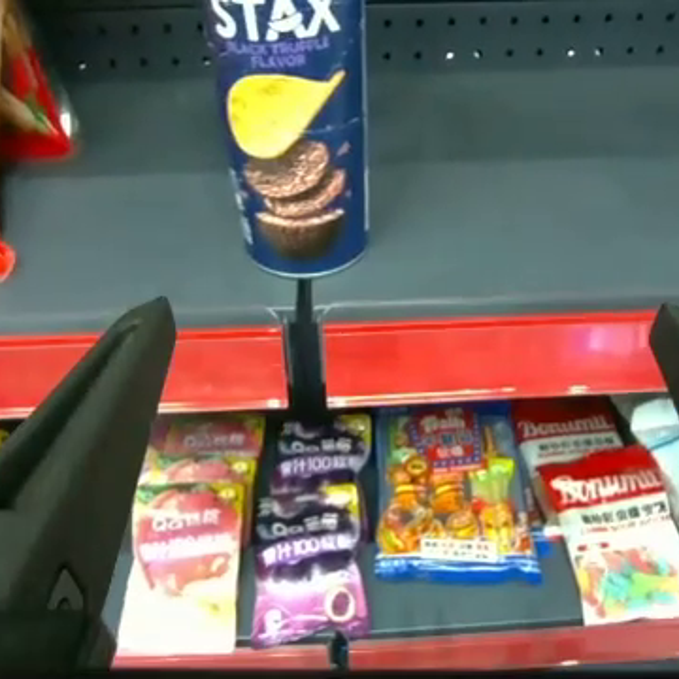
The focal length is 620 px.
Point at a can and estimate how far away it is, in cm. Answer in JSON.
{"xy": [285, 44], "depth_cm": 23.1}
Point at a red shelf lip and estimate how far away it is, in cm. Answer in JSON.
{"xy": [546, 355], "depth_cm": 29.1}
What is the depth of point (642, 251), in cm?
32.3
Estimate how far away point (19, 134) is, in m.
0.39
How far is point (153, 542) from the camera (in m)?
0.62
